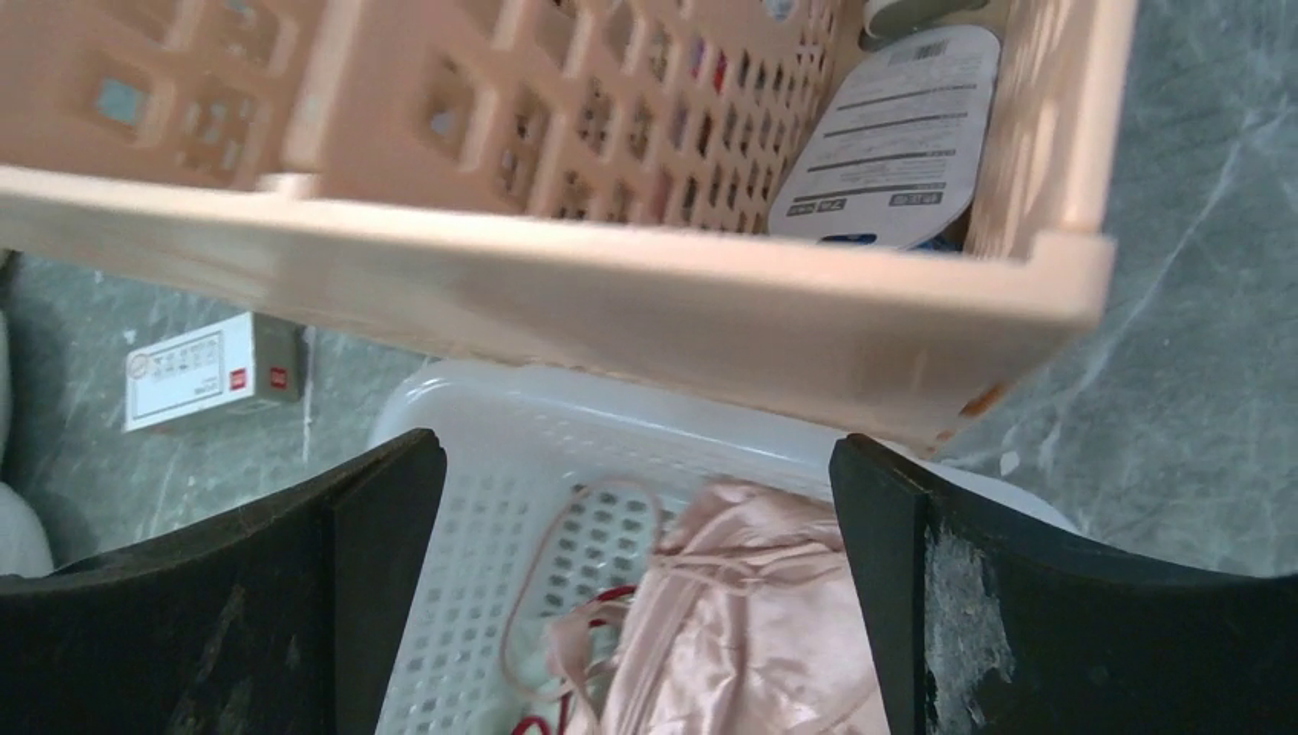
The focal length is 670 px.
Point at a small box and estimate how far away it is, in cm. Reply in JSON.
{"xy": [218, 371], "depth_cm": 41.0}
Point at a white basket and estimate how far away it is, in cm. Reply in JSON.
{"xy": [542, 429], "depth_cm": 29.4}
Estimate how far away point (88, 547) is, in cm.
47.1
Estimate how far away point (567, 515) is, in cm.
34.6
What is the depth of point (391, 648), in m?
0.12
